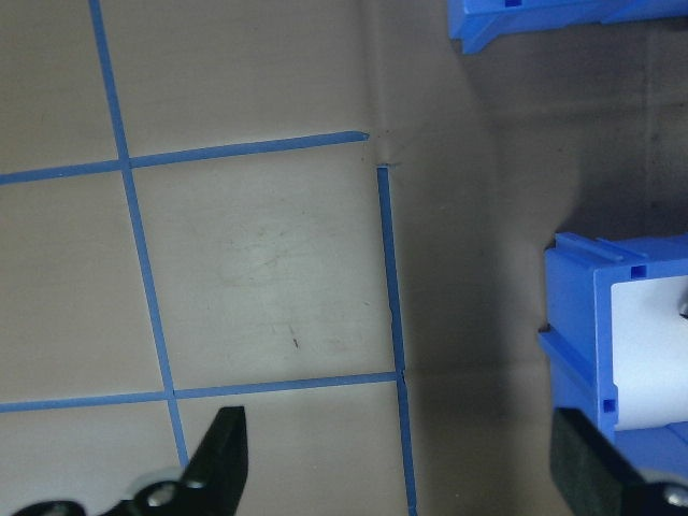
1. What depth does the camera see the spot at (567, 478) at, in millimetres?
130 millimetres
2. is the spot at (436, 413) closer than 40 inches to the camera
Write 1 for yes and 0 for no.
1
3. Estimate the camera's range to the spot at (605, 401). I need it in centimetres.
35.9 centimetres
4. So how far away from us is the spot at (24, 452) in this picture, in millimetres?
545 millimetres
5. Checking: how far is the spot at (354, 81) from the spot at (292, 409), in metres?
0.329 metres
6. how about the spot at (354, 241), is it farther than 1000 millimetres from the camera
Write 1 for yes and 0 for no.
0
